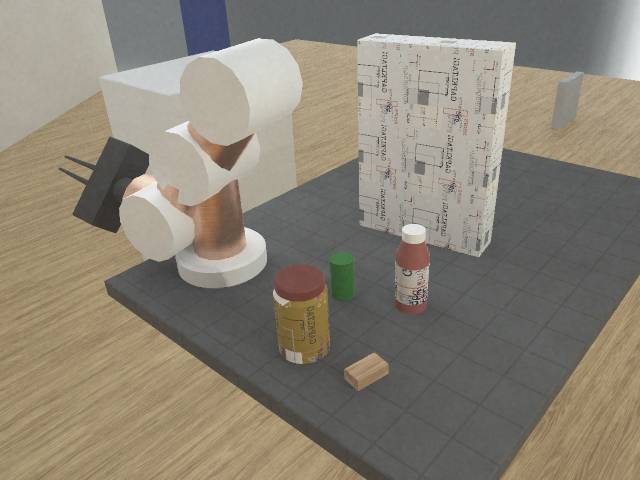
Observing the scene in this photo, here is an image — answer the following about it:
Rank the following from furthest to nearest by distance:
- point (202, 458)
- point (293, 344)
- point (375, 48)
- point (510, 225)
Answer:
point (202, 458)
point (510, 225)
point (375, 48)
point (293, 344)

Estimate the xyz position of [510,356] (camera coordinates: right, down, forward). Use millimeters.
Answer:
(233, 142, 668)

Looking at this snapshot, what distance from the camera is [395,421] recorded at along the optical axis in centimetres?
59.0

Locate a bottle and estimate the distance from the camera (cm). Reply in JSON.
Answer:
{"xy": [412, 270], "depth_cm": 71.2}

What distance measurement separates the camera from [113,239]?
252.1 centimetres

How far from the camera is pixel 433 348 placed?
68.6 centimetres

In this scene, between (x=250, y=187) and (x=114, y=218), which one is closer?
(x=114, y=218)

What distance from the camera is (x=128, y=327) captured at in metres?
1.953

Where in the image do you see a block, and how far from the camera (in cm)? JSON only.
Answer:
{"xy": [366, 371], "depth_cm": 63.3}

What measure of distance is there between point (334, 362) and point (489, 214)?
35.9 cm

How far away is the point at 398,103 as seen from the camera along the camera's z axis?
2.700 feet

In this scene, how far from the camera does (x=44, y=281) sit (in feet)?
7.350

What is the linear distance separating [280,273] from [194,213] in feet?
0.704

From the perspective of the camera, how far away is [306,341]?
64.7cm

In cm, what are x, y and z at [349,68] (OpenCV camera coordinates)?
(28.2, -164.1, 523.5)

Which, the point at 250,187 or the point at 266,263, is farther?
the point at 250,187

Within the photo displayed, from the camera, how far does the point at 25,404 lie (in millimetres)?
1653

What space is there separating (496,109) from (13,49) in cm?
398.0

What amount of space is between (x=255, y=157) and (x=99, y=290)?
1.599 meters
